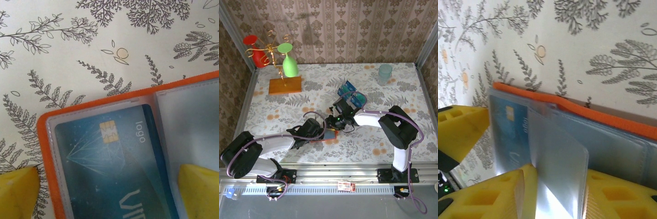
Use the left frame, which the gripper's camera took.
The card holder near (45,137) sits 3.9 cm from the gripper's fingertips.
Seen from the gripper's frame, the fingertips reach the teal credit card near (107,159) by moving 0.0 cm left, 0.9 cm up and 0.2 cm forward.
